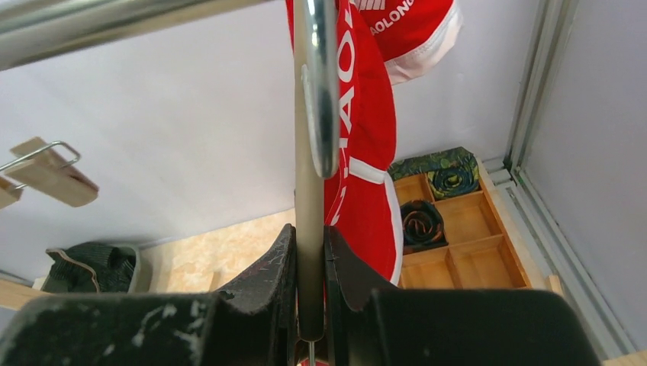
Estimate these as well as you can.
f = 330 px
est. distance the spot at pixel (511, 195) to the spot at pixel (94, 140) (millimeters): 728
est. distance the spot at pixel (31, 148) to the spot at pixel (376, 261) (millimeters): 237
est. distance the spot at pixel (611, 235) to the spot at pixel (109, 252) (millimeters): 904
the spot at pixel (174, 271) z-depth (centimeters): 71.5
